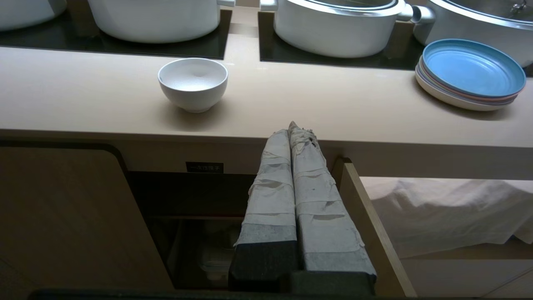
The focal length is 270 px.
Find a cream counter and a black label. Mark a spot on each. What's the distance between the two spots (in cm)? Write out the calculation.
Cream counter: pixel (333, 108), depth ≈ 51.8 cm
Black label: pixel (204, 168), depth ≈ 49.7 cm
Gap across the image ≈ 26.8 cm
Depth gap = 51.8 - 49.7 = 2.1 cm
Distance = √(gap across the image² + depth gap²) = √(26.8² + 2.1²) = 26.9 cm
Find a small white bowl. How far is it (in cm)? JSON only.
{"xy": [193, 83], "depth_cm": 50.4}
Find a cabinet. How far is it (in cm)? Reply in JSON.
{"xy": [187, 208], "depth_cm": 79.5}
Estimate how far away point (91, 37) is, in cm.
66.3
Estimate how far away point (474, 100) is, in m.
0.52
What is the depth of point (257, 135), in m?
0.45
